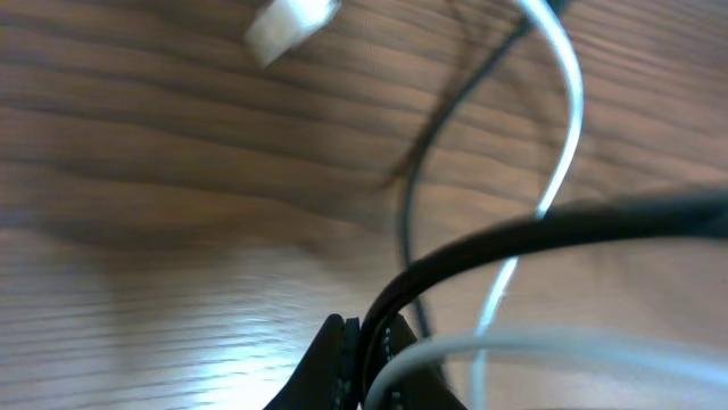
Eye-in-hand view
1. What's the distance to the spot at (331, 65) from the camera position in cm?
13.2 centimetres
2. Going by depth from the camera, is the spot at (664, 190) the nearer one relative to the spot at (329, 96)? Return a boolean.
false
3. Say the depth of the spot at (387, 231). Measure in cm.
14.3 centimetres
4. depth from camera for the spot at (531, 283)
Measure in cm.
17.5 centimetres
